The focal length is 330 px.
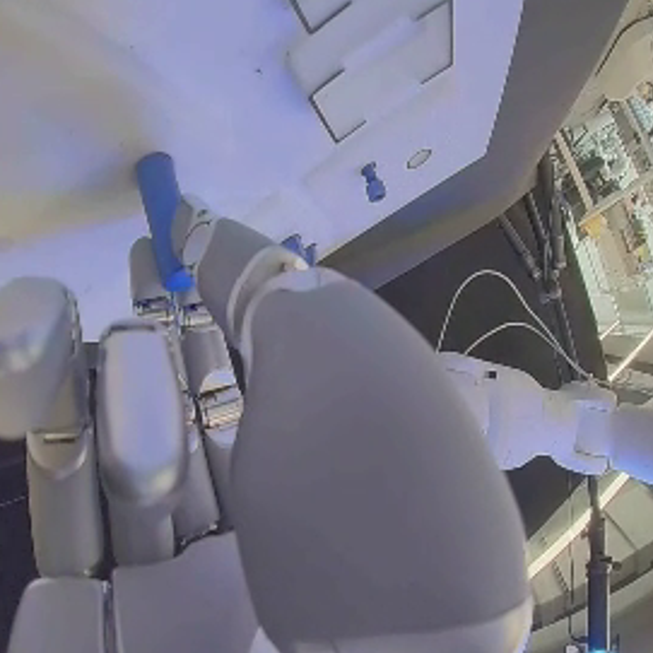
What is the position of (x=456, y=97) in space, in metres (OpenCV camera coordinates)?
(0.093, -0.125, 0.197)

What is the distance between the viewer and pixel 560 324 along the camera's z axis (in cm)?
66.0

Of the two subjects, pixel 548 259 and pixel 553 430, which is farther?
pixel 548 259

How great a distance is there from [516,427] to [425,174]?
0.257 metres

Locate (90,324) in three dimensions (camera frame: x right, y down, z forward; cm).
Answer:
(-17.4, -0.2, 19.9)

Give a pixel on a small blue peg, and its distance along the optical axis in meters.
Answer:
(165, 208), 0.110 meters

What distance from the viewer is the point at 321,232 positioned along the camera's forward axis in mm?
288

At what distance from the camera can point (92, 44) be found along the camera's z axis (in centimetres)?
6.9

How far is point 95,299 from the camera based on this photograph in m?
0.182

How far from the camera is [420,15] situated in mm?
104

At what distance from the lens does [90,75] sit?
0.076 metres

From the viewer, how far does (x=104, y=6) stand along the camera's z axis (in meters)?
0.062

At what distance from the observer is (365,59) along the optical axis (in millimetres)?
114

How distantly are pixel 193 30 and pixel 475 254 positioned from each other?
74.4 cm

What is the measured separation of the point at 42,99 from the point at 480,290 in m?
0.785

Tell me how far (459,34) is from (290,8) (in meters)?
0.102

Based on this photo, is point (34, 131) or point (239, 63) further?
point (239, 63)

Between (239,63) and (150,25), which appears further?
(239,63)
